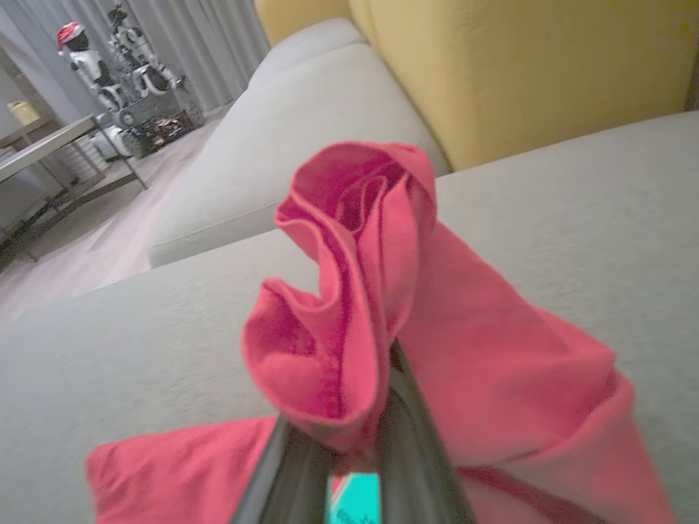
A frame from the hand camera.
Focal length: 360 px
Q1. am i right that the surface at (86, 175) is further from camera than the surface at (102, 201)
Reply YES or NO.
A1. YES

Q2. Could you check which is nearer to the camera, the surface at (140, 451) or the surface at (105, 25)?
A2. the surface at (140, 451)

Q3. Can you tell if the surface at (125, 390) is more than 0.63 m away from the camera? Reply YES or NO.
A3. NO

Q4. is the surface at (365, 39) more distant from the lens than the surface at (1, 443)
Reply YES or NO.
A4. YES

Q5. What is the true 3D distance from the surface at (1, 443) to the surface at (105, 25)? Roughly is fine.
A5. 3.9 m

